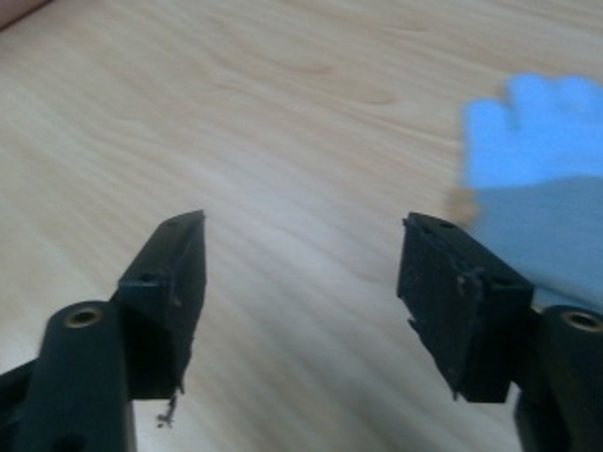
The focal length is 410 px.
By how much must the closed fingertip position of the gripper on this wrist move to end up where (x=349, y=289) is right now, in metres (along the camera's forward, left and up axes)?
(0.053, -0.021, -0.019)

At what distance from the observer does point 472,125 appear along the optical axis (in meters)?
0.204

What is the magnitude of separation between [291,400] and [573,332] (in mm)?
99

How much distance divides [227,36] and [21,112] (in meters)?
0.133

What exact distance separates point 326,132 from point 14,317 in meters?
0.166

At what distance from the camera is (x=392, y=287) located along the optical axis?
0.544 feet

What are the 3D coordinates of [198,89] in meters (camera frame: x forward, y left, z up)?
(0.232, 0.059, 0.079)

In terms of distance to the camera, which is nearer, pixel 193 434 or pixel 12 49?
pixel 193 434

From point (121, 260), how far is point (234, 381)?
0.074 m

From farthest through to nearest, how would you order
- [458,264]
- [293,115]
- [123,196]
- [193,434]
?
[293,115] > [123,196] > [193,434] > [458,264]

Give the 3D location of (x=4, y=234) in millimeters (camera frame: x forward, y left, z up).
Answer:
(182, 142, -4)

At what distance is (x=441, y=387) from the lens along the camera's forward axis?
0.146m

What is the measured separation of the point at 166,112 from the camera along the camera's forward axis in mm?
223

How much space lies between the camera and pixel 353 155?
202mm

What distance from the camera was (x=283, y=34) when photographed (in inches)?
10.08

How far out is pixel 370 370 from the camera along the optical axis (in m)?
0.149

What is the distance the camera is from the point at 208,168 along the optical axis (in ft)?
0.657

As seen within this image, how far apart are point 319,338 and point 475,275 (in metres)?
0.090

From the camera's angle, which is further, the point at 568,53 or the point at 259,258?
the point at 568,53

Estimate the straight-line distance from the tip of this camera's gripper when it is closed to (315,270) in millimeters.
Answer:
59

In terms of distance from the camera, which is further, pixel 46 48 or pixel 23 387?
pixel 46 48

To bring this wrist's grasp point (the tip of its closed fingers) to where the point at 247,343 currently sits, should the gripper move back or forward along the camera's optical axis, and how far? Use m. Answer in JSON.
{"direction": "forward", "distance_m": 0.042}

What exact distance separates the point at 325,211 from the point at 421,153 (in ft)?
0.187

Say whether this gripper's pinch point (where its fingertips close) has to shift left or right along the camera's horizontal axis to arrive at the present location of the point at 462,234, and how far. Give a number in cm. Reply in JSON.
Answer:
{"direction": "right", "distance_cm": 3.6}

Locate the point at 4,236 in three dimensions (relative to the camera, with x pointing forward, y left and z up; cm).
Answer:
(18.2, 14.1, -0.5)

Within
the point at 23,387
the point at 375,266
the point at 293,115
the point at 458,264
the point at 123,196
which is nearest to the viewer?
the point at 23,387

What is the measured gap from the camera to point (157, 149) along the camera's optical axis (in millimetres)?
208
